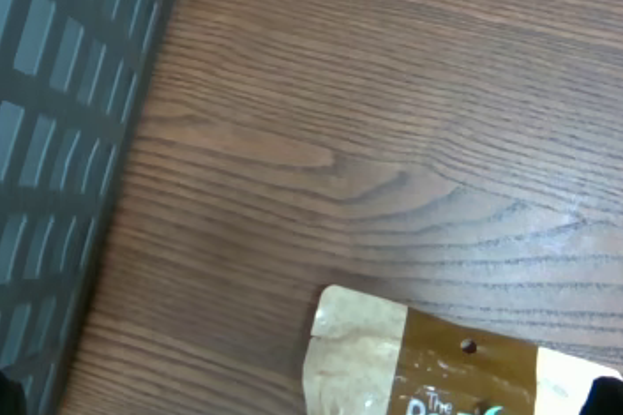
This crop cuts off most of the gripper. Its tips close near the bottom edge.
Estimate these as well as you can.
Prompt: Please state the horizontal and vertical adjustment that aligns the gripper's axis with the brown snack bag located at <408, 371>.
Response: Shift 5.4 cm to the right and 11.8 cm down.

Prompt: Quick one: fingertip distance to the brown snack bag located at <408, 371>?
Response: I'd put it at 18.9 cm.

